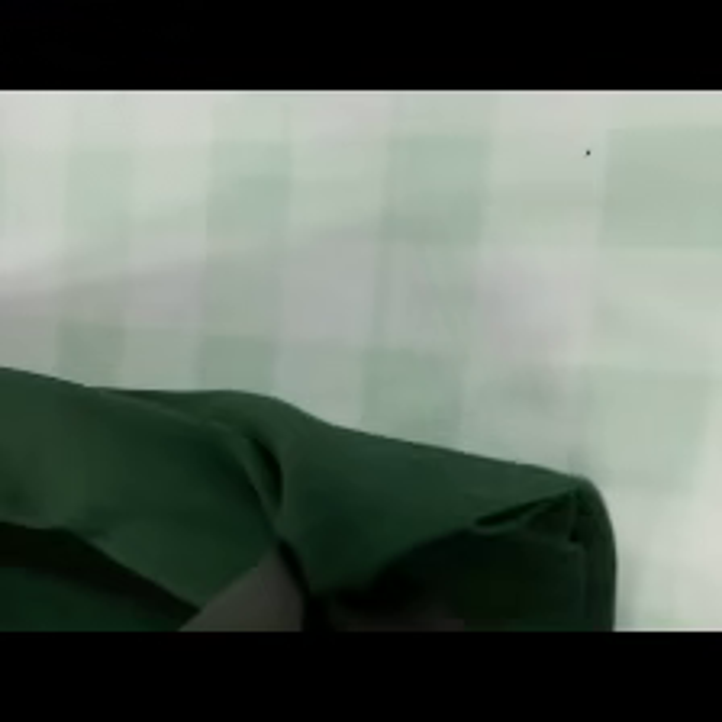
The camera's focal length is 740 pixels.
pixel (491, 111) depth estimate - 26.1 centimetres.
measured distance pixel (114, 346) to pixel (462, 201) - 16.8 centimetres.
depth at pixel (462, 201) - 26.6 centimetres.
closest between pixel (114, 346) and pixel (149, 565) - Pixel (149, 565).
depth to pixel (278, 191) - 29.6 centimetres.
